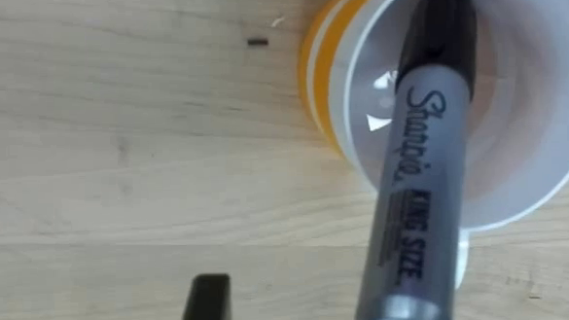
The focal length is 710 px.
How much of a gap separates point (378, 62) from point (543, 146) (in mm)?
56

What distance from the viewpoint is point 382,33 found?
0.743ft

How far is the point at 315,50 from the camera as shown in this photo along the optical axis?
0.759ft

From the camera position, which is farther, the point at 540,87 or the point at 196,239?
the point at 196,239

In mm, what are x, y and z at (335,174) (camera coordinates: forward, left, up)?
(272, -19, -6)

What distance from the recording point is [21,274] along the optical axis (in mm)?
259

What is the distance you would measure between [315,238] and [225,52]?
0.078 m

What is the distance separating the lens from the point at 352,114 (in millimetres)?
201

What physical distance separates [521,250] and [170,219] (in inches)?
5.66

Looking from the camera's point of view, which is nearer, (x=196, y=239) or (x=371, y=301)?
(x=371, y=301)

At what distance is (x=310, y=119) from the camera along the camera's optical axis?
265 mm

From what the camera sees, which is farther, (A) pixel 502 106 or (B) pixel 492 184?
(A) pixel 502 106

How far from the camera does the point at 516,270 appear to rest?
293 millimetres

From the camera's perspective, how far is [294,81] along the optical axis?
0.262 meters

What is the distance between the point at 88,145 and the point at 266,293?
8.7cm

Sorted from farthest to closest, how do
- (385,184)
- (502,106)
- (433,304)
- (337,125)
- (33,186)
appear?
(33,186) > (502,106) > (337,125) > (385,184) > (433,304)

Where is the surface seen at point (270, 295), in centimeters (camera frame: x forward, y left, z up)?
(27.7, 0.5, -5.3)

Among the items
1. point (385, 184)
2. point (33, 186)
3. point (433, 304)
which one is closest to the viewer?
point (433, 304)

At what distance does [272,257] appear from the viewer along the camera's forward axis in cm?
27.4

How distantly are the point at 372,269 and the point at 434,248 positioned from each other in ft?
0.047

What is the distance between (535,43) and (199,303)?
0.133m

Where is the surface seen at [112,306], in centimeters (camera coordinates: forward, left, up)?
(26.7, 6.5, -5.6)

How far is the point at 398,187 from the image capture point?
0.555 ft
